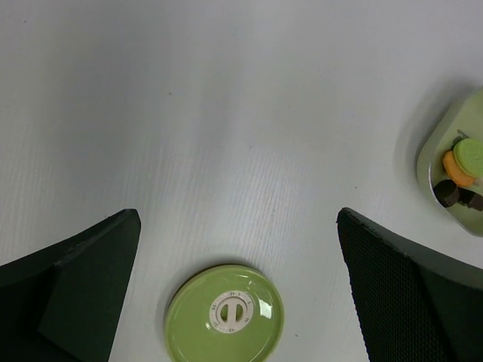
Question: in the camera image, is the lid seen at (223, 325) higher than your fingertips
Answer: No.

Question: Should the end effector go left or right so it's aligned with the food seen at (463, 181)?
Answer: Going by the photo, right.

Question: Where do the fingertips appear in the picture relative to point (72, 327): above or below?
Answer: In the picture, the fingertips are above point (72, 327).

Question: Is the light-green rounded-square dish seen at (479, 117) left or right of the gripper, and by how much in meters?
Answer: That's 0.274 metres to the right.

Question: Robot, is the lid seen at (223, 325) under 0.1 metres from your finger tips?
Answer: No.

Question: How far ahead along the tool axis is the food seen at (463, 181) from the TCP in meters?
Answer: 0.150 metres along the approach axis.

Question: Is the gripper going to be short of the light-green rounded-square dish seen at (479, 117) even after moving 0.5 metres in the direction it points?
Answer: No.

